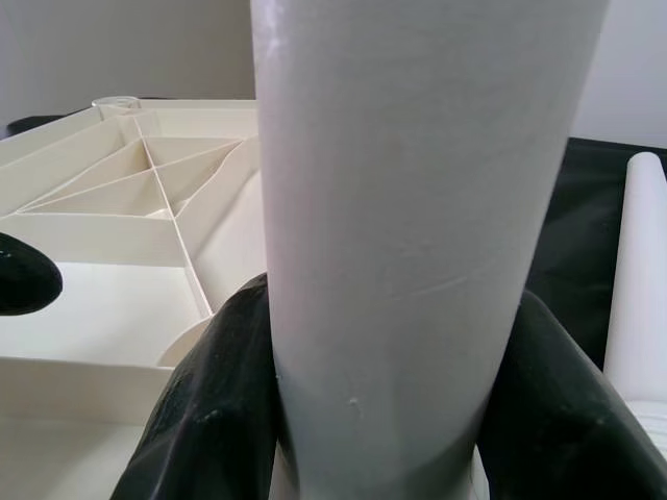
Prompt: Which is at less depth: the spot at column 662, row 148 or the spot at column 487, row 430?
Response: spot at column 487, row 430

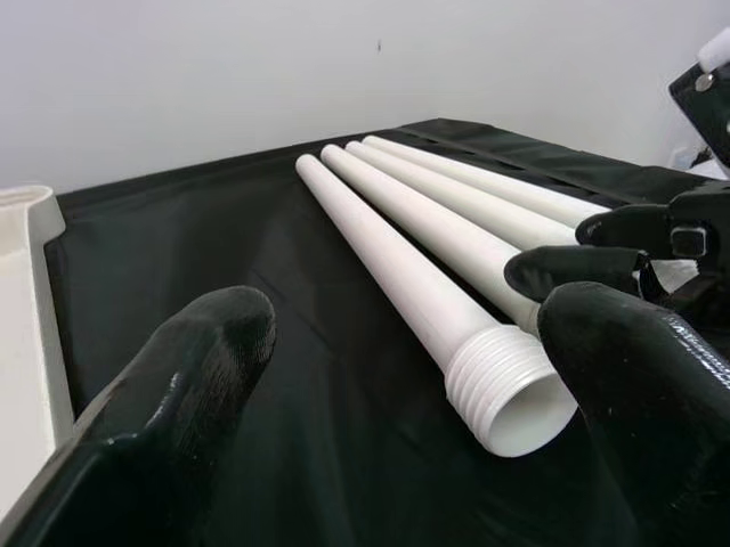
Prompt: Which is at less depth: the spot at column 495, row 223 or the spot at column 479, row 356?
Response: spot at column 479, row 356

